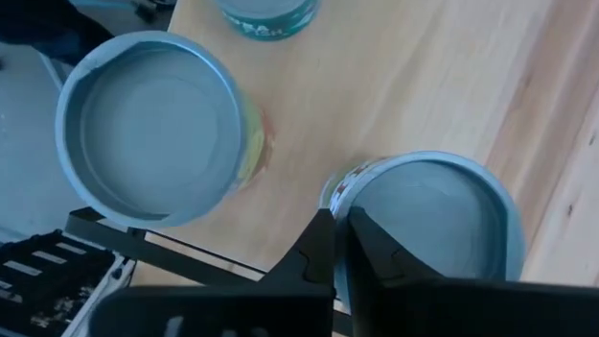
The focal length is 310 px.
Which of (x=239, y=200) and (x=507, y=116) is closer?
(x=239, y=200)

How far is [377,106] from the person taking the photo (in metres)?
0.180

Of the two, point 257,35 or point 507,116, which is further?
point 507,116

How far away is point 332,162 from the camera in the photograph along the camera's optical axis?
182 millimetres

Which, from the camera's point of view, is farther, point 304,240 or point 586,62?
point 586,62

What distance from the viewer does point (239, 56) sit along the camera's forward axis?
0.591 feet

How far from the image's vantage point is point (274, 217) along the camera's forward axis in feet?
0.609

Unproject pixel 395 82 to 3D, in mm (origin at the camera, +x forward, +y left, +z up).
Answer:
(178, -55, 49)

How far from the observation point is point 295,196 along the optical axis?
18.4 centimetres

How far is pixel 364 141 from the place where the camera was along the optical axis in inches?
7.13

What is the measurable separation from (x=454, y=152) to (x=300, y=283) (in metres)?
0.314

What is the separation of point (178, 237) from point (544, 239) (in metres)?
0.365

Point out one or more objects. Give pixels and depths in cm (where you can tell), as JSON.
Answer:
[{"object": "yellow-labelled can", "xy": [149, 126], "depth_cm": 11.1}, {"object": "teal-labelled can", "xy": [265, 8]}]

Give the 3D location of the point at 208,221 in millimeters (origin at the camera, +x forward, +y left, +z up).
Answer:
(188, 55, -32)

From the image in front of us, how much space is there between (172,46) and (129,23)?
1.129 m

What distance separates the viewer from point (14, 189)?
3.508ft

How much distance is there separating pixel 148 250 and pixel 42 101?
118.3 centimetres

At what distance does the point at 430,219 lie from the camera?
0.360 feet
